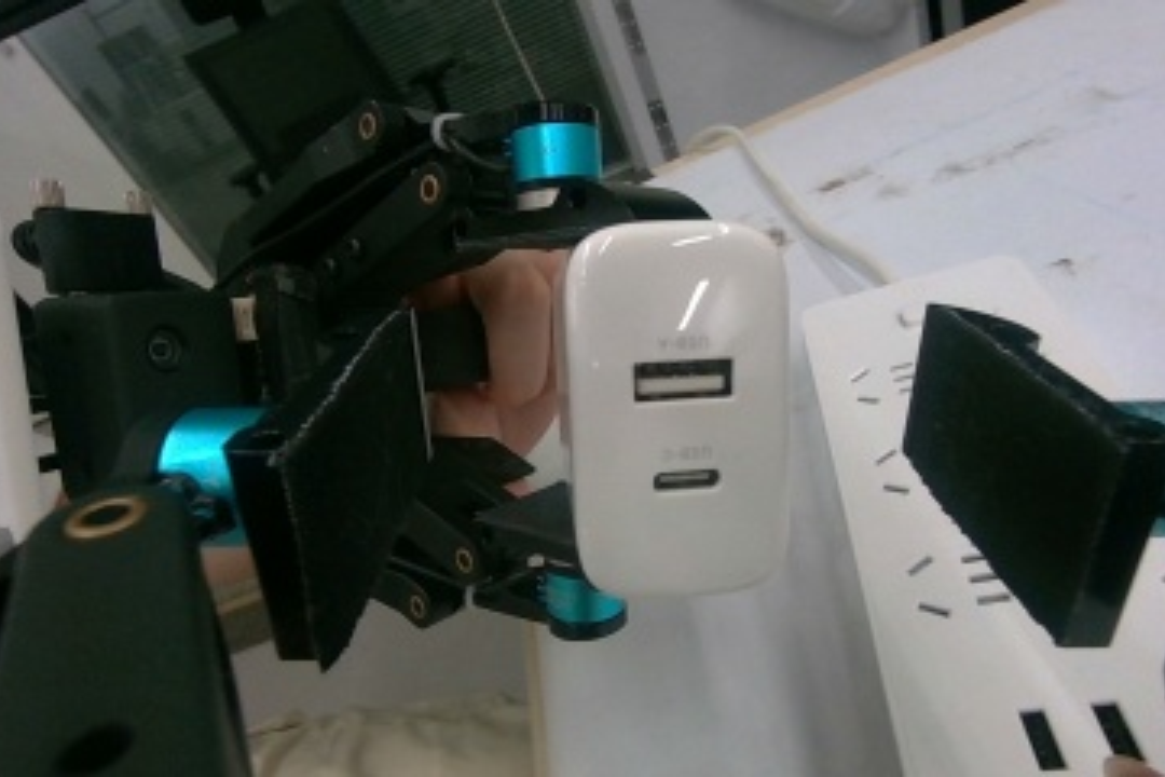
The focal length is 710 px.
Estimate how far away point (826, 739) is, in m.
0.191
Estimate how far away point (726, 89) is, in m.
1.807
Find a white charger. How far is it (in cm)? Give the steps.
Position in the image: (671, 309)
Endpoints: (673, 221), (673, 594)
Span in the image = 594 - 221 = 373 px
Actual span: about 4.9 cm
Distance from the camera = focal length * actual span / span in the image = 710 * 4.9 / 373 = 9.3 cm
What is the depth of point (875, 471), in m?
0.218
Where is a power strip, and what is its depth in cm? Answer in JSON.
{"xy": [1008, 704], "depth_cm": 15.4}
